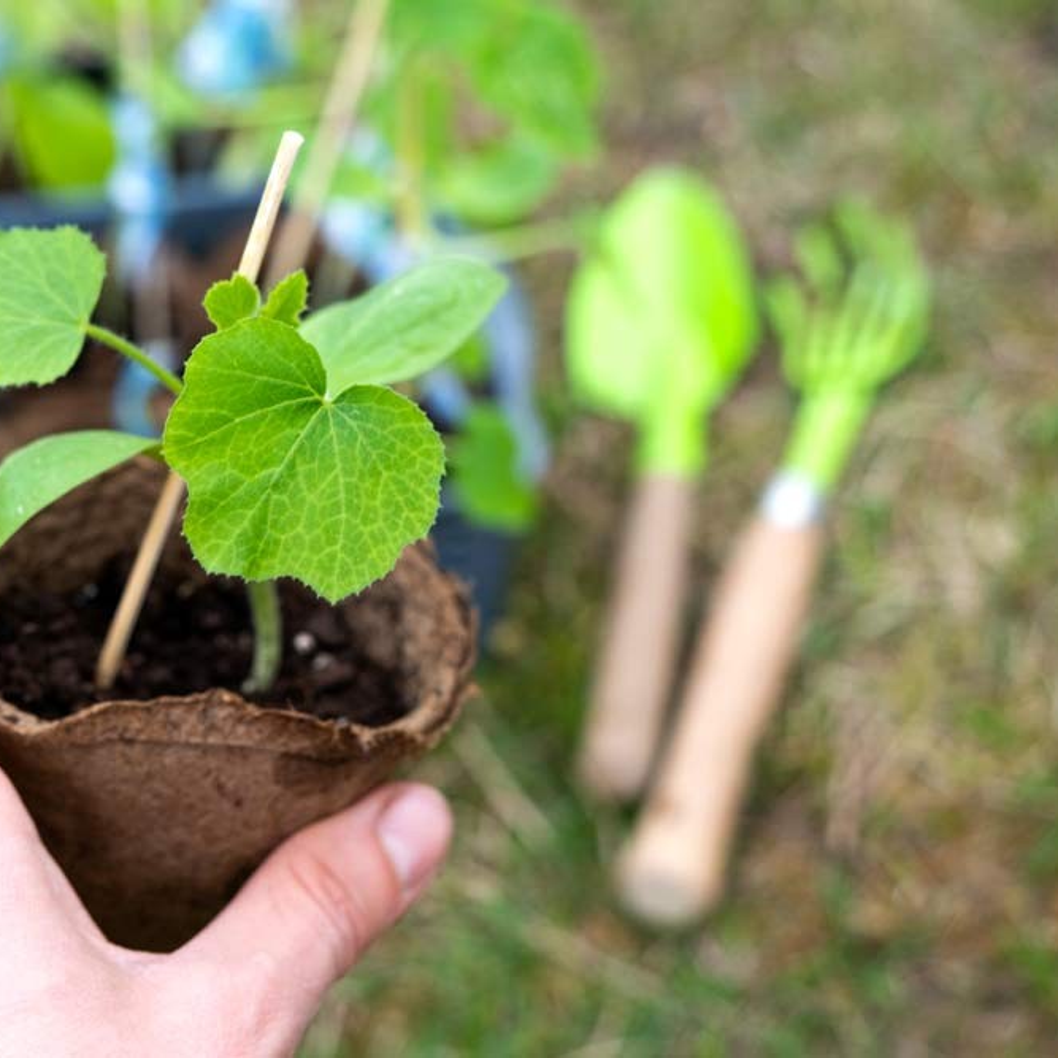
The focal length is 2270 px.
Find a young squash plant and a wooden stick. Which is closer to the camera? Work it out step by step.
Young squash plant: pixel (237, 413), depth ~ 30.3 cm
Wooden stick: pixel (173, 484), depth ~ 34.5 cm
Depths: 30.3 < 34.5
Closer: young squash plant
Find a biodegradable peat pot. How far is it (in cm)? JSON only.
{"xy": [183, 751], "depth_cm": 34.5}
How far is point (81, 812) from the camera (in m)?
0.364
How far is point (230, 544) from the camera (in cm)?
30.8
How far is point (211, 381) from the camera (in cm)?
29.9
